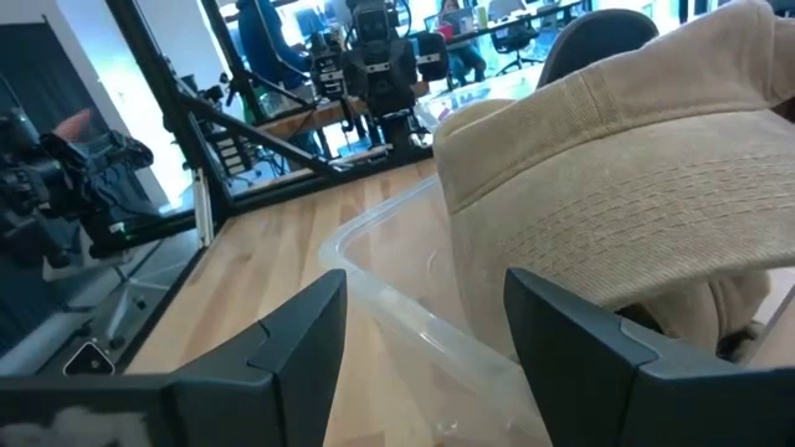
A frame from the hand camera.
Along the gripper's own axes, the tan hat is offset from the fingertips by 6.5 cm to the right, 2.3 cm up and 3.8 cm forward.
